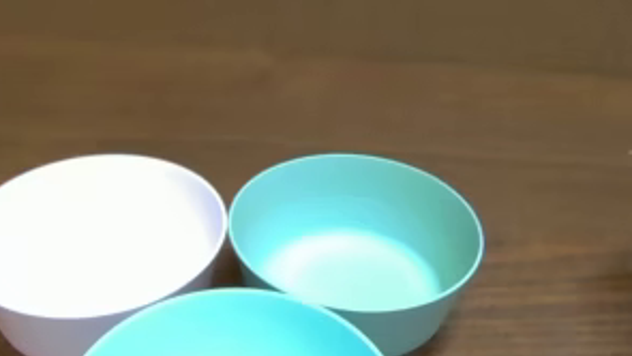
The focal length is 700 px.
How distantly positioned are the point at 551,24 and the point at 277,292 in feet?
1.36

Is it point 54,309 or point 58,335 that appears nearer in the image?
point 58,335

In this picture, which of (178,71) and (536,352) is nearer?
(536,352)

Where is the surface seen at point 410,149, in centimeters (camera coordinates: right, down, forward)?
(6.6, -2.1, 48.8)

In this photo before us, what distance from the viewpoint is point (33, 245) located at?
343mm

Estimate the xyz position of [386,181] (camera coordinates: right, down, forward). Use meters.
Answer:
(0.038, 0.001, 0.377)

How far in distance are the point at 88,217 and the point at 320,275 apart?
124 mm

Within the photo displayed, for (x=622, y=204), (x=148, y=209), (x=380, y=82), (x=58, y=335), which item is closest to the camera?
(x=58, y=335)

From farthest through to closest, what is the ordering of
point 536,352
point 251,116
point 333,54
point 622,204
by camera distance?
point 333,54, point 251,116, point 622,204, point 536,352

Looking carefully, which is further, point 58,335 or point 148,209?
point 148,209

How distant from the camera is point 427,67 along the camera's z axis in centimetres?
60.4

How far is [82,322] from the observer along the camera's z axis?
0.887 feet

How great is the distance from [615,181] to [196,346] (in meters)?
0.31

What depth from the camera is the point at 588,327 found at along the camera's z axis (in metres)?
0.35

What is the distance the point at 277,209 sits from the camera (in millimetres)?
371

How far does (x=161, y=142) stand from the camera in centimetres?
47.7

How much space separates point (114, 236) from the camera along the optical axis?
14.38 inches

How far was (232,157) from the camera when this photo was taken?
46.5cm

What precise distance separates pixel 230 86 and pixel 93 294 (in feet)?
0.83

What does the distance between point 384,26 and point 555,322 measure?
0.33m

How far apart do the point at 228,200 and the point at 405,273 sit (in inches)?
4.72

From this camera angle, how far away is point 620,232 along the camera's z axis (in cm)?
41.8

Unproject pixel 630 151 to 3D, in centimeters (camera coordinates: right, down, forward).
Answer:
(22.6, -2.0, 50.1)
